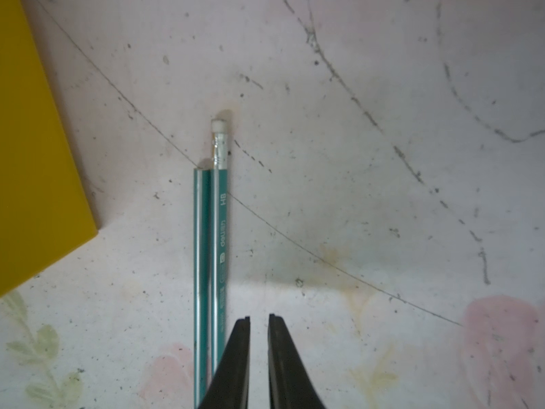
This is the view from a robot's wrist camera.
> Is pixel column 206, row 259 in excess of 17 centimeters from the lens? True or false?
False
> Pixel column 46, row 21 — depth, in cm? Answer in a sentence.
The range from the camera to pixel column 46, row 21 is 8.8 centimeters.
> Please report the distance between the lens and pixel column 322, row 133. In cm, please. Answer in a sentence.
The z-distance from the camera to pixel column 322, row 133 is 10.2 centimeters.
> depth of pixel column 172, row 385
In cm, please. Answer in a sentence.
The range from the camera to pixel column 172, row 385 is 13.6 centimeters.
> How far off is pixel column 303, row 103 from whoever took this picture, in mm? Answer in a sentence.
Pixel column 303, row 103 is at a depth of 99 millimeters.
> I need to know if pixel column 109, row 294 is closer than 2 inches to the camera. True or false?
False
